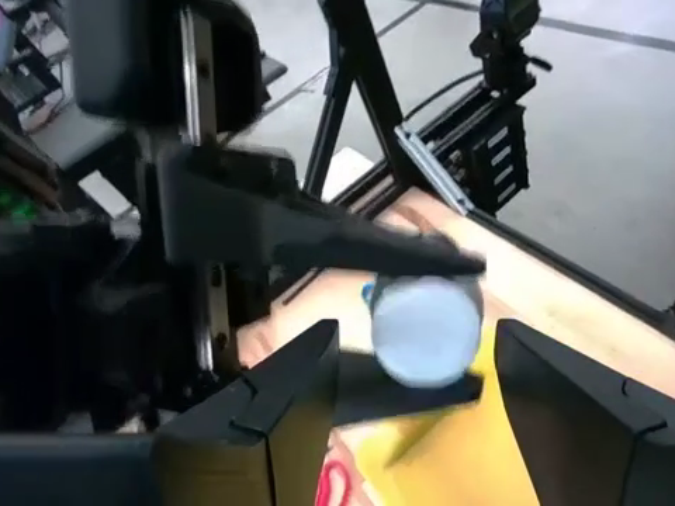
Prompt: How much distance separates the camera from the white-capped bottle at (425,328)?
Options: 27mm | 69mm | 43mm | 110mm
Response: 110mm

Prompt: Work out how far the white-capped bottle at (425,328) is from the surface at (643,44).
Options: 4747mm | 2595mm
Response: 2595mm

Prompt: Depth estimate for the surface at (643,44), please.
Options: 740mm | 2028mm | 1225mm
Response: 2028mm

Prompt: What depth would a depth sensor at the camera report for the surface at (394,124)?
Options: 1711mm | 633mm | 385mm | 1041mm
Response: 633mm

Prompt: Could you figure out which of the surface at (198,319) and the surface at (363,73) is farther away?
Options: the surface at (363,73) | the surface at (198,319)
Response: the surface at (363,73)

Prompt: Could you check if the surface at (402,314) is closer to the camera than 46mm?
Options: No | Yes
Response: No

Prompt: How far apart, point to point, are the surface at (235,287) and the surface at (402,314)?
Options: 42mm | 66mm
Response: 66mm

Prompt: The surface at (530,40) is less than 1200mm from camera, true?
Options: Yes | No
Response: No

